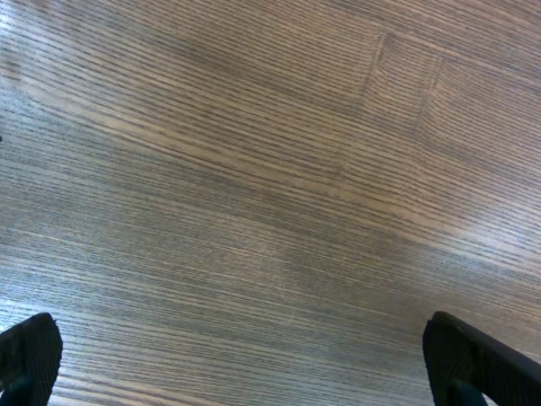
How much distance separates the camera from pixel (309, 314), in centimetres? around 20.7 centimetres
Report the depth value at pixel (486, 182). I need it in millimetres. around 225 millimetres
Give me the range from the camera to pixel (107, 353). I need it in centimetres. around 18.3 centimetres
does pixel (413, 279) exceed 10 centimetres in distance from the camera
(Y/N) Y
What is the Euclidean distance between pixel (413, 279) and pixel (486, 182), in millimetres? around 72 millimetres
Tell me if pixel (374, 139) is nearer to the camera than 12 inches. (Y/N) Y
